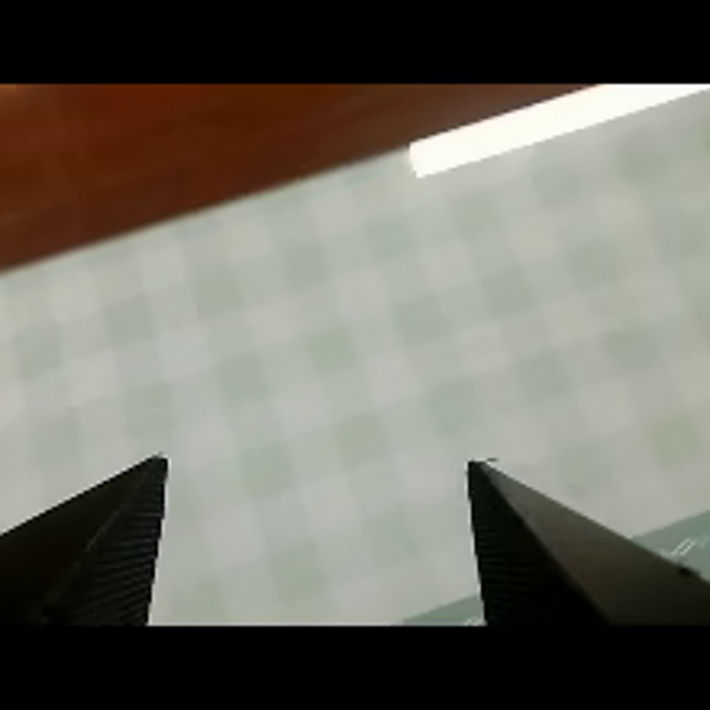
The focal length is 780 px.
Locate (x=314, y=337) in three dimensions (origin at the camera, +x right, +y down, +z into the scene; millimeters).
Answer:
(-32, -14, 615)

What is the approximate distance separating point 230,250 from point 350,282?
0.10 metres

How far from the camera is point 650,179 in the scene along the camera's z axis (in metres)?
0.65

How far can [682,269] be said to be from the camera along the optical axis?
2.068ft

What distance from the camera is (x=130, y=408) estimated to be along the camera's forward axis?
59.8 centimetres

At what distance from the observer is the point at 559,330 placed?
24.33 inches

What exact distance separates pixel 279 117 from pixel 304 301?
167 millimetres

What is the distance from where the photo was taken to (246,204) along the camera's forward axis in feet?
2.10

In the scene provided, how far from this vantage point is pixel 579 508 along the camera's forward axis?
580mm

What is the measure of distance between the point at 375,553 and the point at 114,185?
0.37 meters

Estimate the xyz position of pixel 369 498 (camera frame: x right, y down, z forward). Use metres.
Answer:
(0.011, 0.108, 0.581)

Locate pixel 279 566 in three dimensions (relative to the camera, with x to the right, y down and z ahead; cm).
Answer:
(-5.6, 15.5, 56.6)

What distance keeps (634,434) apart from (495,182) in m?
0.23

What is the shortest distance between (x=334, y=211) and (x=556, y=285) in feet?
0.62

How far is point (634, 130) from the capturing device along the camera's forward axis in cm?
66.1

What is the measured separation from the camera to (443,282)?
62.8 cm

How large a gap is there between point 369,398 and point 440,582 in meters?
0.15

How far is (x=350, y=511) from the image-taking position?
578 millimetres
